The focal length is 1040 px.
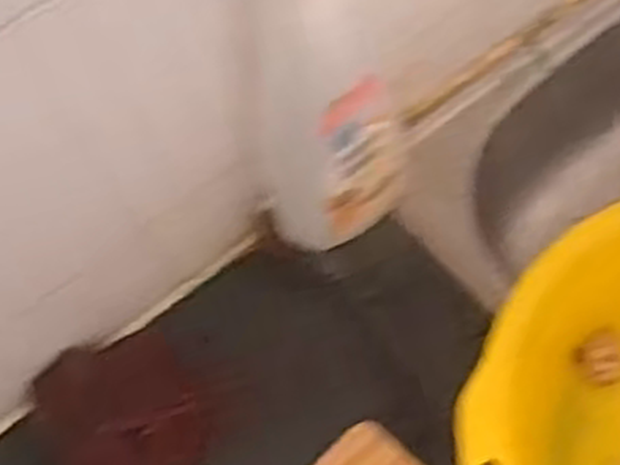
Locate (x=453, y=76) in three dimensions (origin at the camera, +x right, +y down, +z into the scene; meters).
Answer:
(0.109, -0.117, 0.782)

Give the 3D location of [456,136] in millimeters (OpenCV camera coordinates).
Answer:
(108, -69, 756)

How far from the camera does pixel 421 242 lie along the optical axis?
2.345ft

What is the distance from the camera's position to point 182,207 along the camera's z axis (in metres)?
0.686

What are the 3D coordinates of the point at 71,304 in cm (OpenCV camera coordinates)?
(-14.7, 4.7, 69.9)

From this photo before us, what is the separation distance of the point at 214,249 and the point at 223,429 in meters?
0.121

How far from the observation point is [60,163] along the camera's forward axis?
2.027ft

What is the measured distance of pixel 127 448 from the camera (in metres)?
0.706

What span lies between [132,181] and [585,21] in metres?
0.374

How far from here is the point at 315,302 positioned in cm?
70.9

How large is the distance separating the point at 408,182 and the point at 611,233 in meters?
0.170

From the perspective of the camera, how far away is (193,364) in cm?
71.3

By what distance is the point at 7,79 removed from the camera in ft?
1.841

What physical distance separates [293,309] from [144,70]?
0.648ft

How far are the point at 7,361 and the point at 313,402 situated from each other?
19.5 cm

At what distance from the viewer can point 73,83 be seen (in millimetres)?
583

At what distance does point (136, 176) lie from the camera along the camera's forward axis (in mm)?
652
